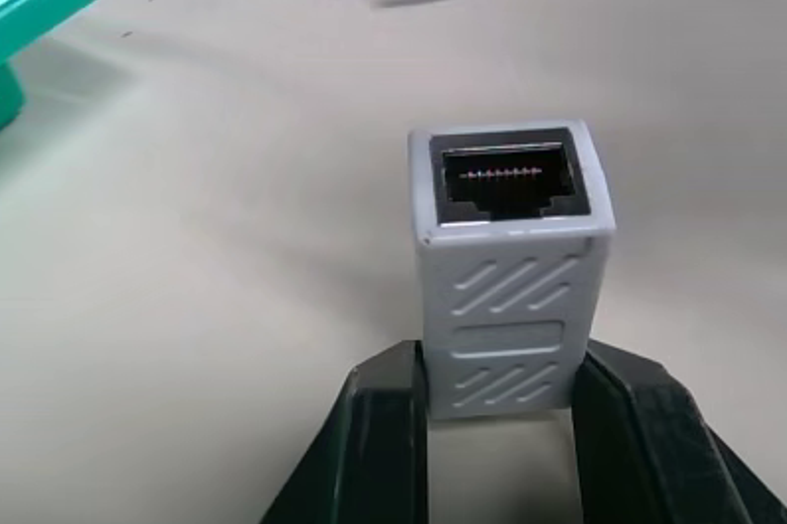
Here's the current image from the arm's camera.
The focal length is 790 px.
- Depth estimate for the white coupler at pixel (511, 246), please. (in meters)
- roughly 0.082 m
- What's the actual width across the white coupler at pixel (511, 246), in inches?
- roughly 0.8 in
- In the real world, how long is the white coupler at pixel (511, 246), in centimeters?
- roughly 3.7 cm
